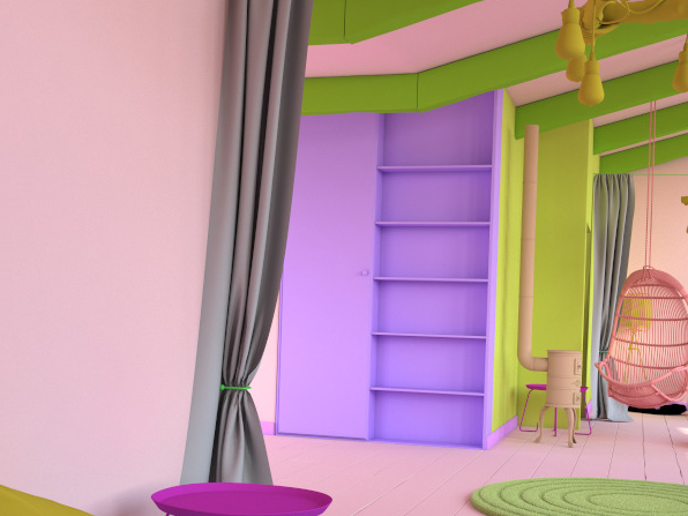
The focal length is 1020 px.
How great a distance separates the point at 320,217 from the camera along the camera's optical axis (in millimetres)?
8874

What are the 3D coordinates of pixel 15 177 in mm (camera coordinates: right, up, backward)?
(-923, 227, -2865)

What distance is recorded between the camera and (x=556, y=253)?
1049cm

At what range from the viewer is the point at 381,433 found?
29.1ft

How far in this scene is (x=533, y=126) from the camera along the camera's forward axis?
9.20 meters

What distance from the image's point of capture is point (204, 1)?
411 centimetres

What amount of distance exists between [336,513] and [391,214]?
3.96 meters

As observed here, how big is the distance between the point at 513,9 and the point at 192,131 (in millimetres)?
3641

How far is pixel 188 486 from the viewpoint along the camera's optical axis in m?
3.53

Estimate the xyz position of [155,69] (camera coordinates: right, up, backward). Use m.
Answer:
(-0.68, 0.67, -3.70)

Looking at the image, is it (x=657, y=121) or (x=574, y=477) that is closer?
(x=574, y=477)

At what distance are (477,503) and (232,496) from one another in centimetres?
258

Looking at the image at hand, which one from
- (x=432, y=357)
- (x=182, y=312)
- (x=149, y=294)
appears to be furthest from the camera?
(x=432, y=357)

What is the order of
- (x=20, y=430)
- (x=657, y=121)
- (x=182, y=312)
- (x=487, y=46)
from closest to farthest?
1. (x=20, y=430)
2. (x=182, y=312)
3. (x=487, y=46)
4. (x=657, y=121)

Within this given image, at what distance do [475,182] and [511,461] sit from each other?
2413 mm

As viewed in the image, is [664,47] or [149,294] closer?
[149,294]

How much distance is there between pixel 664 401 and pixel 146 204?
7.09 metres

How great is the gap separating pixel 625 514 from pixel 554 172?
5573 millimetres

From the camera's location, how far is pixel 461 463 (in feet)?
24.8

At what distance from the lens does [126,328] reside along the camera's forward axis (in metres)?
3.50

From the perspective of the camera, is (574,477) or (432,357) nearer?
(574,477)

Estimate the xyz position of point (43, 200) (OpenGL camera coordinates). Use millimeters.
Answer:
(-885, 169, -2999)

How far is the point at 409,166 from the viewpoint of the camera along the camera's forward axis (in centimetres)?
872
